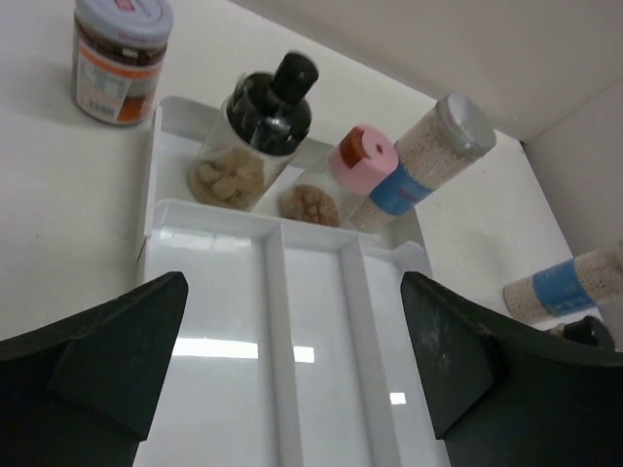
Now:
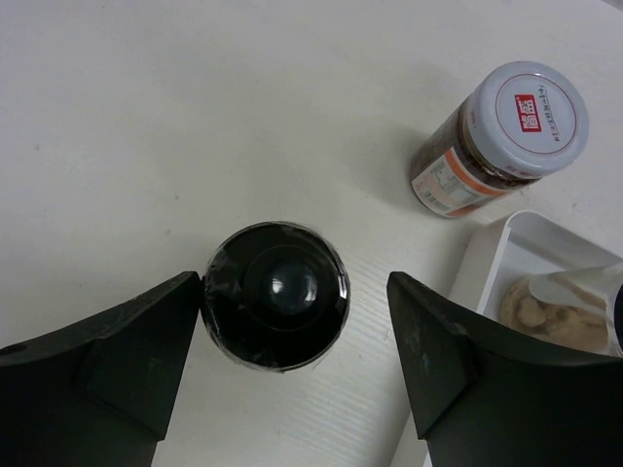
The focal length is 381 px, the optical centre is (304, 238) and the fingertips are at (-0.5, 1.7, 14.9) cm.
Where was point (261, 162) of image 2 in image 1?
out of view
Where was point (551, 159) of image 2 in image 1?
[152, 26]
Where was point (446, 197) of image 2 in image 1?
[104, 97]
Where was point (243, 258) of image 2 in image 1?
out of view
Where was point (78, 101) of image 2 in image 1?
out of view
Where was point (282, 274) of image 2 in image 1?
out of view
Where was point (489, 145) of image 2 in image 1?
[94, 17]
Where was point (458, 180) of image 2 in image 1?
[100, 69]
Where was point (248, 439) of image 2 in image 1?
out of view
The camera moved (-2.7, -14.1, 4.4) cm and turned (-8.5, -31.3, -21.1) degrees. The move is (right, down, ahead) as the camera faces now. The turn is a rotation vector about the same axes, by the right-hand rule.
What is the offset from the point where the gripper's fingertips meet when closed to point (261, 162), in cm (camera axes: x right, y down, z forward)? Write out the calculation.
Match in image 1: out of view, so can't triangulate
Estimated depth ≈ 26.7 cm
Right of the camera = (x − centre x) × depth ÷ focal length = (261 − 304) × 26.7 ÷ 381 = -3.0 cm
Down from the camera = (y − centre y) × depth ÷ focal length = (162 − 238) × 26.7 ÷ 381 = -5.3 cm
From the fingertips = (right, down, depth) − fingertips = (-3.0, -5.3, 26.7) − (-0.5, 1.7, 14.9) = (-2.5, -7.0, 11.8) cm
Between the fingers? no
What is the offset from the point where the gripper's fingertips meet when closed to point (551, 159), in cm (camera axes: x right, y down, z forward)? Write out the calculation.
Match in image 1: (152, 26)
Lens distortion: small
With the camera's turn undone = (152, 26) rotated by (8.5, 31.3, 21.1) degrees = (466, -59)
Parallax in y = -59 − 159 = -218 px
Pixels from centre = -59 − 238 = -297 px
Depth = (focal length × move down − pixels from centre × move ahead) ÷ parallax = (381 × (-14.1) − (-297) × 4.4) ÷ (-218) = (-5372.1 − (-1306.8)) ÷ (-218) = -4065.3 ÷ (-218) = 18.6 cm
Right of the camera ≈ 12.2 cm
Down from the camera ≈ -4.0 cm
From the fingertips = (right, down, depth) − fingertips = (12.2, -4.0, 18.6) − (-0.5, 1.7, 14.9) = (12.7, -5.7, 3.7) cm
Between the fingers? no
